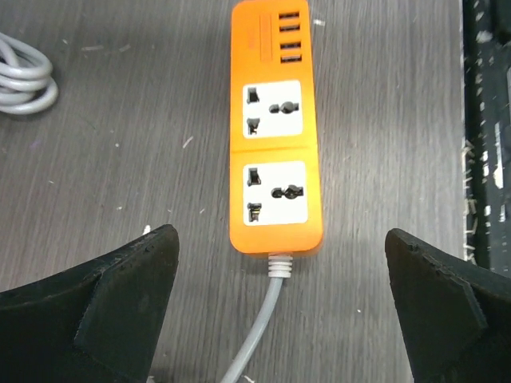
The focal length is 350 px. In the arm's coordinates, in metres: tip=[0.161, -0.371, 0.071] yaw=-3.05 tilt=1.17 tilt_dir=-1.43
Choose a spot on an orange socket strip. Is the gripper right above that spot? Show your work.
Orange socket strip: at (274, 171)
Spot straight below the gripper: (289, 244)
Offset right in the image ≈ -0.007 m
Offset up in the image ≈ 0.039 m
Image right, in the arm's axes = (cos(yaw), sin(yaw)) = (cos(-3.05), sin(-3.05)) = (-0.996, -0.091)
Image up, in the arm's axes = (-sin(yaw), cos(yaw)) = (0.091, -0.996)
Move = offset right * image right + offset up * image up = -0.007 * (-0.996, -0.091) + 0.039 * (0.091, -0.996) = (0.011, -0.038) m
Goal = tip + move = (0.161, -0.371) + (0.011, -0.038) = (0.172, -0.409) m
Distance to move = sqrt(0.011^2 + (-0.038)^2) = 0.040 m
Lined up (within 0.02 m)? 0.040 >= 0.02, so no
